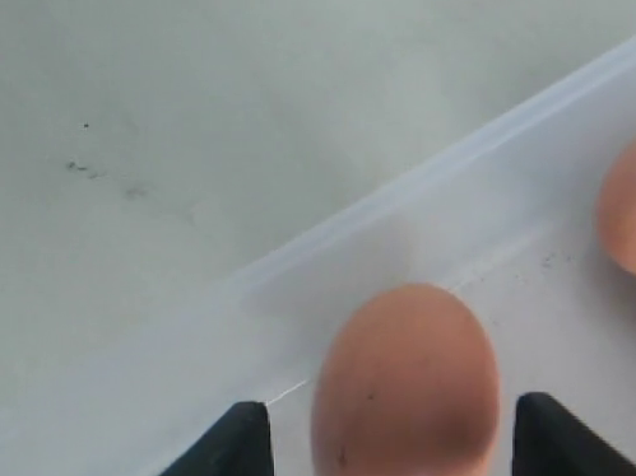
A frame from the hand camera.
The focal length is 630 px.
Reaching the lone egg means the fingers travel 2 mm to the right, 5 mm up and 3 mm forward.
